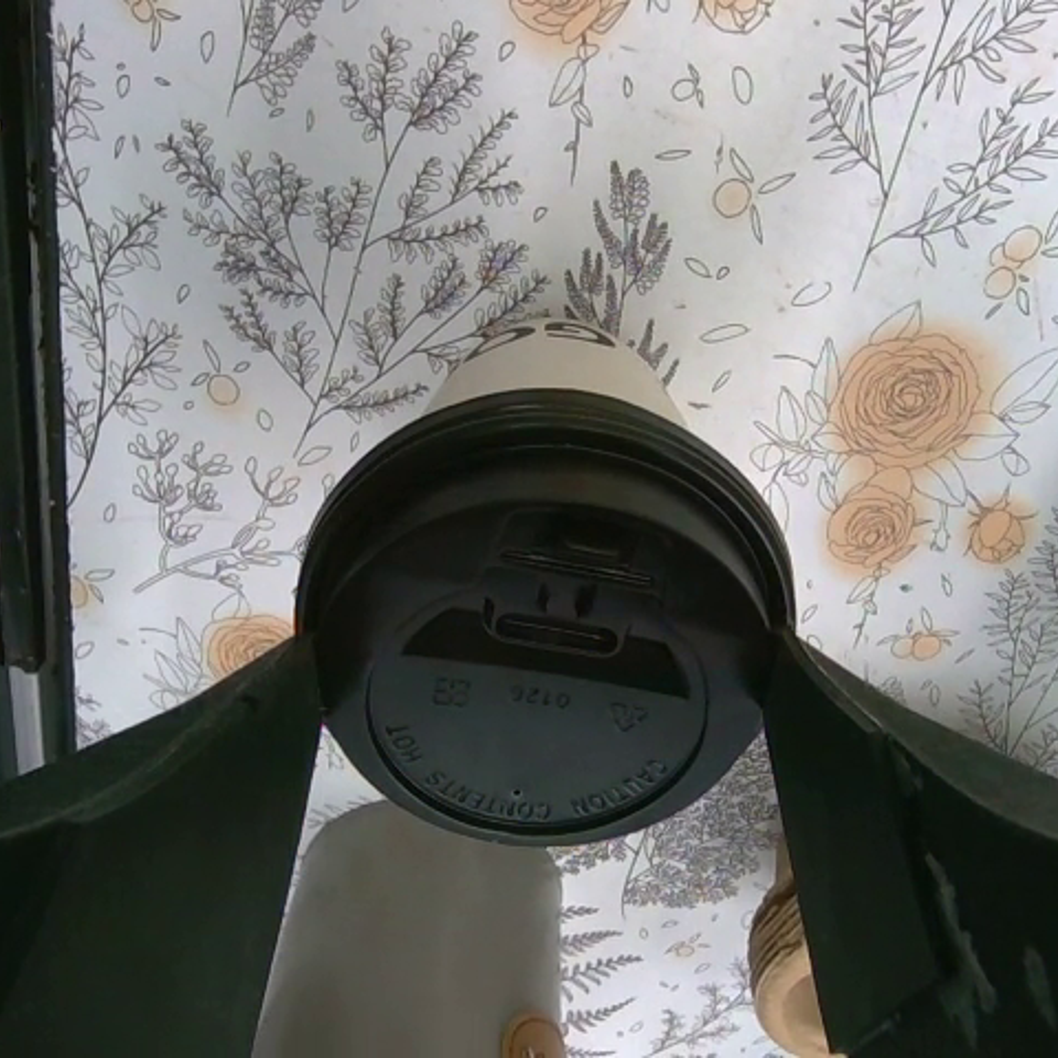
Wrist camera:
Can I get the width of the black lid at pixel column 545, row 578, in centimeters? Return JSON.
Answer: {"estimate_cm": 7.7}
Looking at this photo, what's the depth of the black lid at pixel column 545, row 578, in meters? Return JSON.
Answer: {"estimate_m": 0.131}
